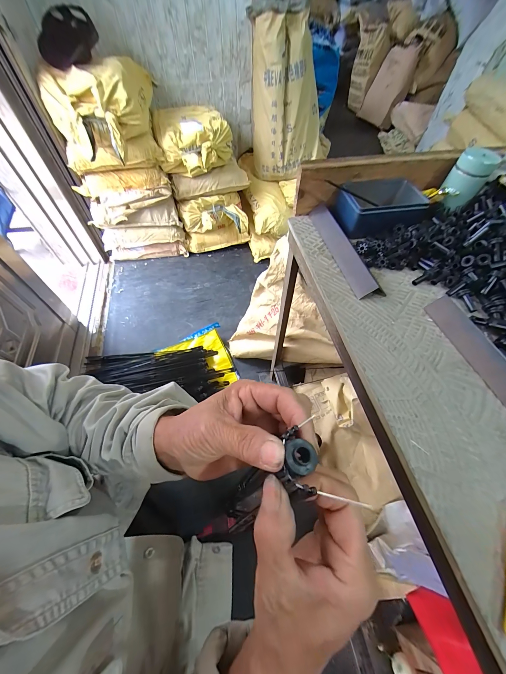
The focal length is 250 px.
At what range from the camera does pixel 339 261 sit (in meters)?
0.456

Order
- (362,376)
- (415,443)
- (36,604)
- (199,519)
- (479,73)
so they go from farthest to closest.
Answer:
1. (479,73)
2. (199,519)
3. (362,376)
4. (415,443)
5. (36,604)

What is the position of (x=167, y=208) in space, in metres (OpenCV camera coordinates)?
(-0.499, -0.755, 1.494)

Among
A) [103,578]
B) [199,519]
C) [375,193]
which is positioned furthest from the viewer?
[375,193]

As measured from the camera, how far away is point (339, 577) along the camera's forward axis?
0.425 feet

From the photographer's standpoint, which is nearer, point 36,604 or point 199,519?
point 36,604

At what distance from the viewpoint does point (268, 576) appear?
0.131 metres

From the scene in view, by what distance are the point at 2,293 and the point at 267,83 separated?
152.5 cm

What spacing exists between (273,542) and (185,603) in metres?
0.347

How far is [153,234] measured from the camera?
1588mm

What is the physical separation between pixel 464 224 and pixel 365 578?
562 millimetres

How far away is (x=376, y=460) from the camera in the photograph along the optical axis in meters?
0.918

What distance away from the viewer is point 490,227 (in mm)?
428

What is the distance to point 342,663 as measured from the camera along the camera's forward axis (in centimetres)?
72.5

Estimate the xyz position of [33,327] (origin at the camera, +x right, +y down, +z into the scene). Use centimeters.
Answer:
(-92.4, -4.1, 107.0)

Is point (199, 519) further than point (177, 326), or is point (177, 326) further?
point (177, 326)

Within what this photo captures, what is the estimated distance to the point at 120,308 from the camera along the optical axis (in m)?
1.503

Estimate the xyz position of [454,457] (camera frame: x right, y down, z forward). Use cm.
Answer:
(22.8, 13.6, 28.8)

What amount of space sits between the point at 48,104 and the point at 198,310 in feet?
3.660

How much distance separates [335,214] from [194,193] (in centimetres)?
124.0

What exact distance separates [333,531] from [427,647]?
94.1cm

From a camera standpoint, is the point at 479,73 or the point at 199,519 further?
the point at 479,73

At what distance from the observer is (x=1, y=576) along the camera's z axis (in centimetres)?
14.1
